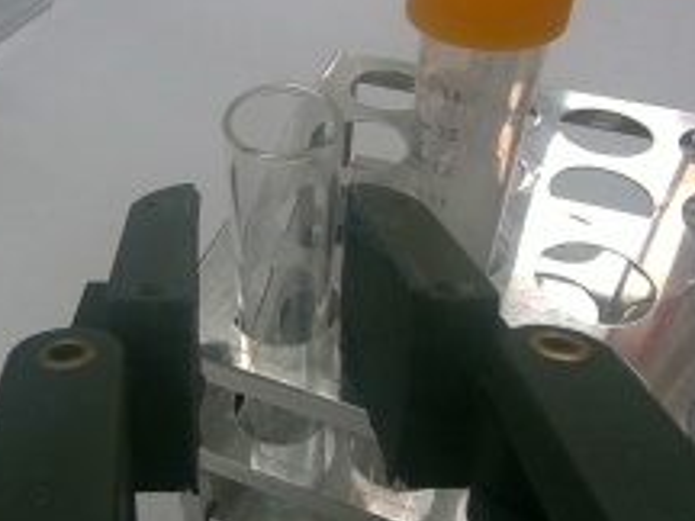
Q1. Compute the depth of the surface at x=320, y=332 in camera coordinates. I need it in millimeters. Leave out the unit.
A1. 95

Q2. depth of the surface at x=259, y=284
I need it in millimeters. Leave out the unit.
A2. 88

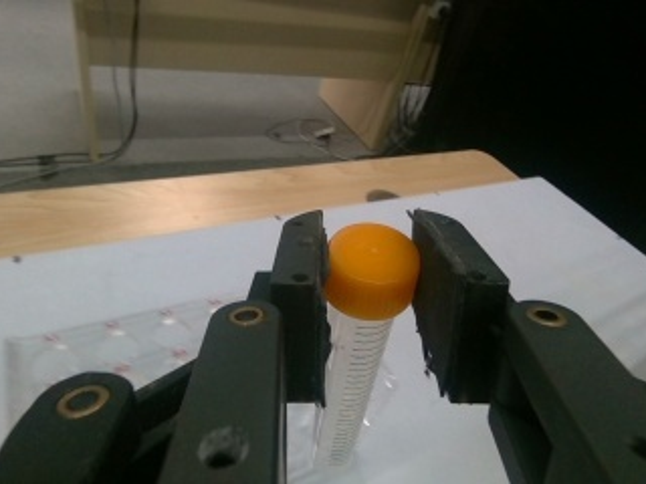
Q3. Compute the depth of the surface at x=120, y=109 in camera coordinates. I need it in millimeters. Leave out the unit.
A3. 1742

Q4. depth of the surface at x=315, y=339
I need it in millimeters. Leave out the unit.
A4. 82

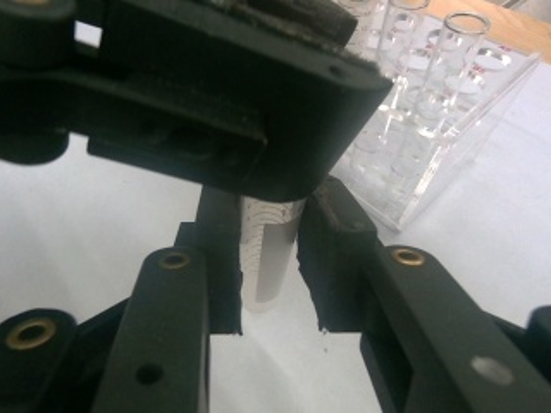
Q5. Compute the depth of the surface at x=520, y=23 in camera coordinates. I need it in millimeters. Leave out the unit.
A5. 374

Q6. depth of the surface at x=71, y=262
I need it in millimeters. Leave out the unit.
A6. 194

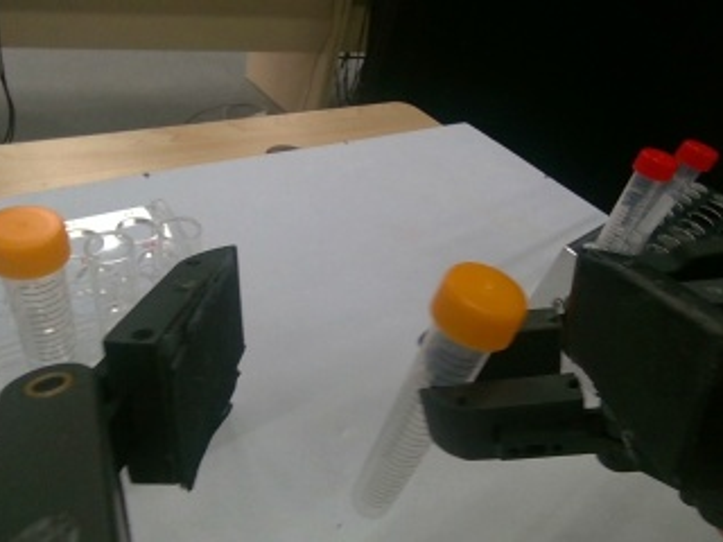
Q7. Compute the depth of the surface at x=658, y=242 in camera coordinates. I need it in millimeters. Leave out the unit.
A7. 337

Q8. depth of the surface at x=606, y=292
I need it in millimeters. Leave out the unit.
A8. 89

